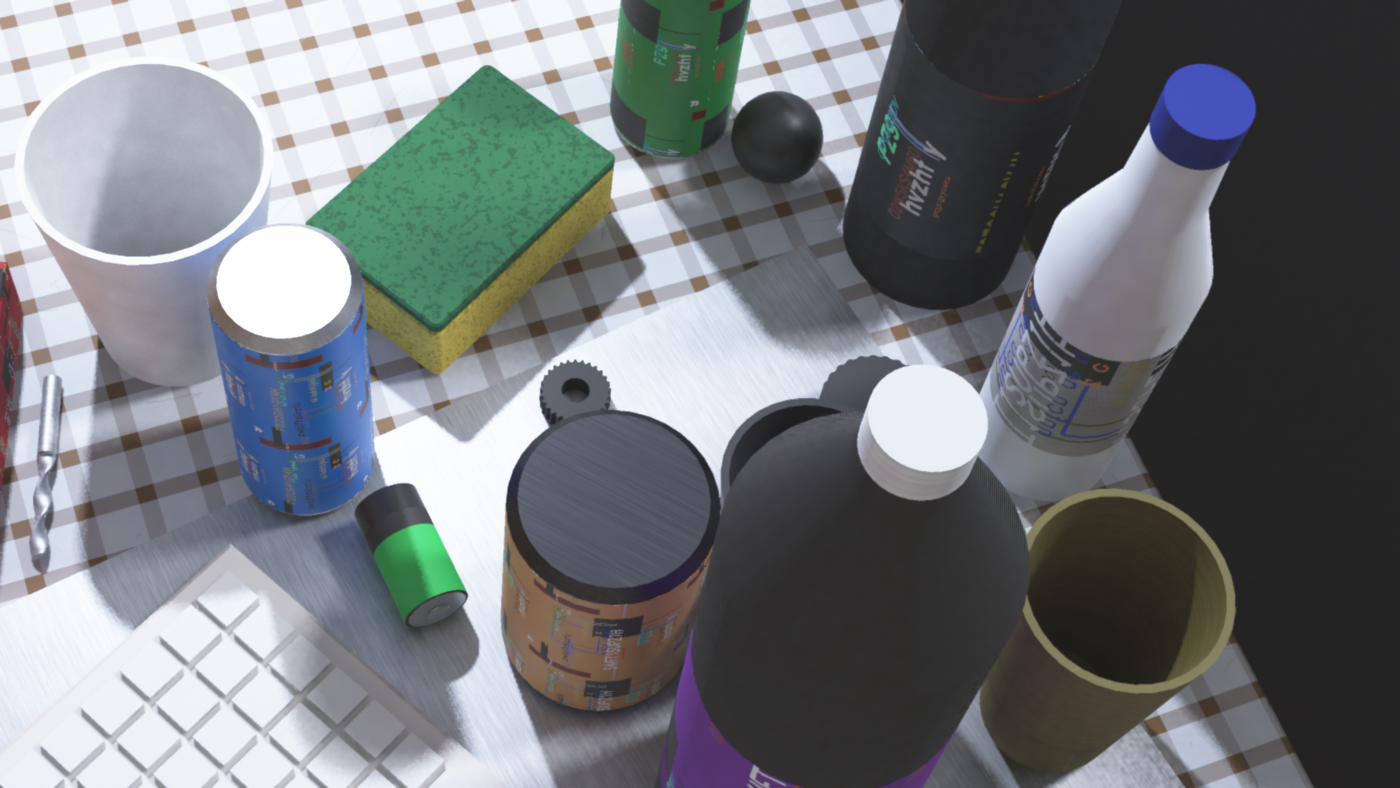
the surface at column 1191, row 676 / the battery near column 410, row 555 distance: 0.29m
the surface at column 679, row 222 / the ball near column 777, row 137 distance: 0.06m
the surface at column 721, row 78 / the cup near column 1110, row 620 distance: 0.27m
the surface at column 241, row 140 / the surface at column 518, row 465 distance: 0.18m
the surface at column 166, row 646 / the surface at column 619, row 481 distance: 0.19m
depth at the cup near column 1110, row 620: 0.81m
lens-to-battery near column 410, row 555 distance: 0.81m
